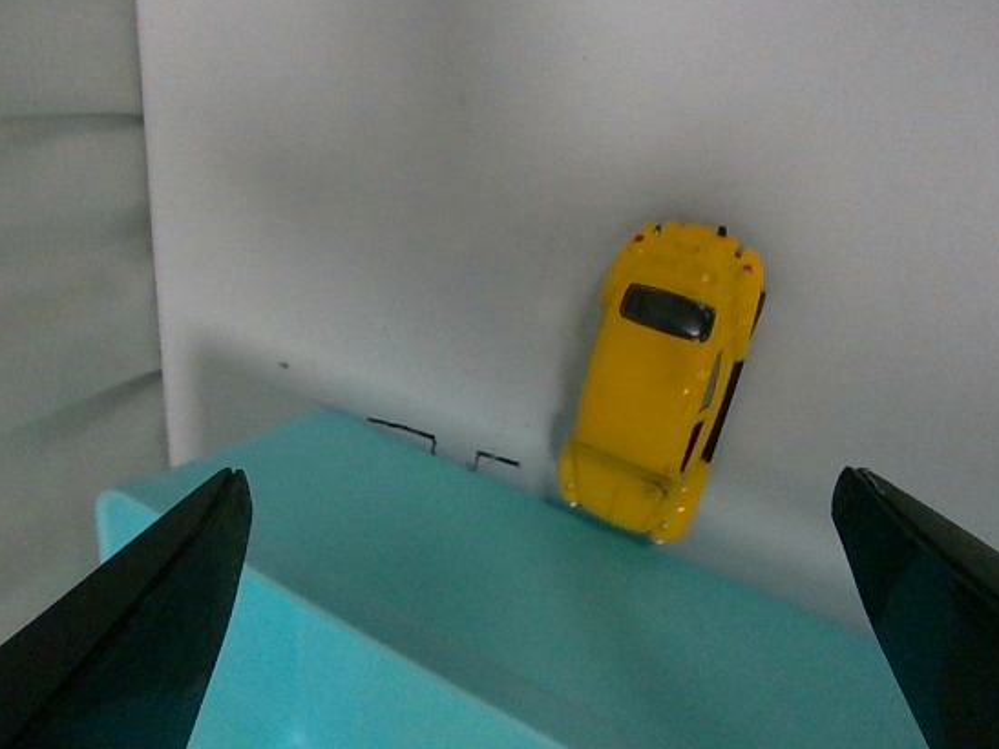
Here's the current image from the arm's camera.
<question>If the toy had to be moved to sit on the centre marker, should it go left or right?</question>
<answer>left</answer>
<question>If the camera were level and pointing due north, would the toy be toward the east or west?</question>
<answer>east</answer>
